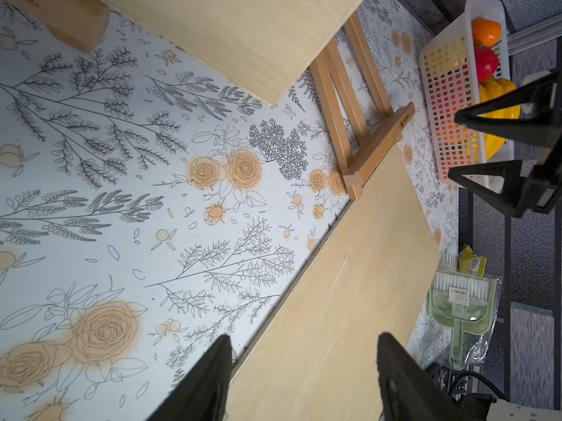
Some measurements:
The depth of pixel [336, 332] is 33.8cm.
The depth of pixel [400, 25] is 43.2cm.
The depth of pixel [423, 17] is 47.6cm.
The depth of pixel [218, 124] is 24.3cm.
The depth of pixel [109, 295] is 19.8cm.
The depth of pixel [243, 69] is 18.4cm.
